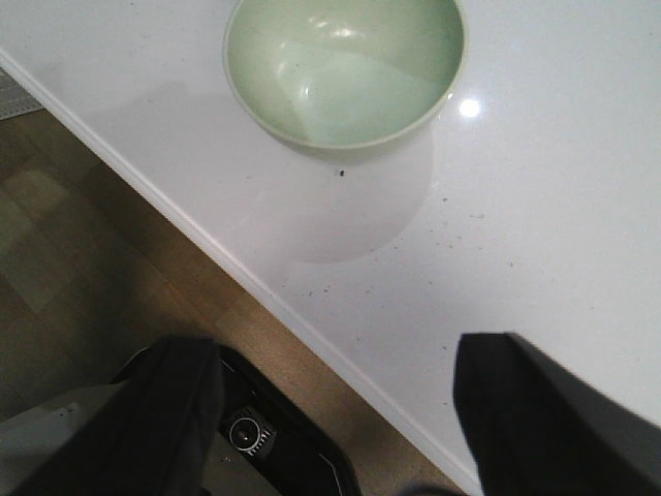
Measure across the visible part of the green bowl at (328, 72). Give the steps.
Real size ≈ 12.2 cm
Edge pixels: (227, 74), (454, 74)
Size in the image = 454 − 227 = 227 px
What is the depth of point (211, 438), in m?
0.103
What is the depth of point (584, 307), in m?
0.288
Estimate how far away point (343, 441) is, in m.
0.977
